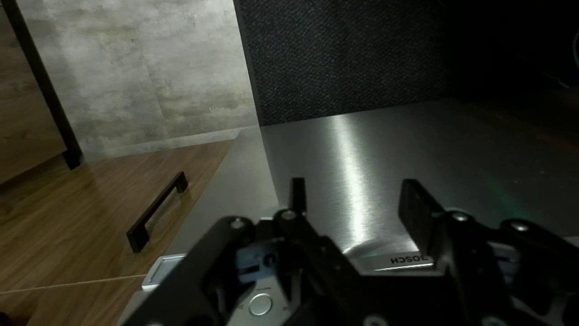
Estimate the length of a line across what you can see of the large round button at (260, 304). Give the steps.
Actual size ~ 2.1 cm
Edges: (249, 304), (272, 304)
Size in pixels = 272 - 249 = 23 px
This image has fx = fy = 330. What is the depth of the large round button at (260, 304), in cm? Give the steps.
Depth = focal length * actual size / size in pixels = 330 * 2.1 / 23 = 30.1 cm
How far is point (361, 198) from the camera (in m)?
0.47
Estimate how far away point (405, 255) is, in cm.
32.2
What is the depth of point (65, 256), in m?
0.49
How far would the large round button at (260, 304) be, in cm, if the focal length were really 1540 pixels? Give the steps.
Depth = focal length * actual size / size in pixels = 1540 * 2.1 / 23 = 140.6 cm
